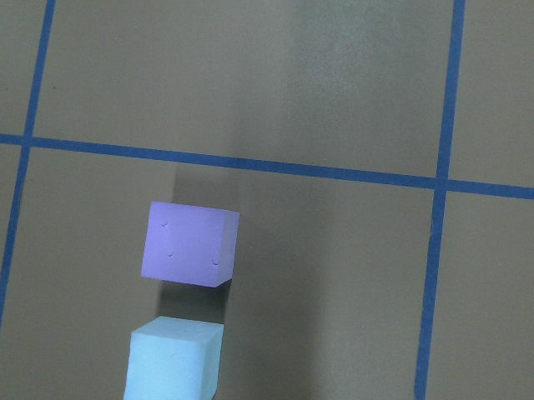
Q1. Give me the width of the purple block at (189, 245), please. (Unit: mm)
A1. 76 millimeters.

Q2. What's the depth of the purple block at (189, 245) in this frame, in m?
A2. 0.301 meters.

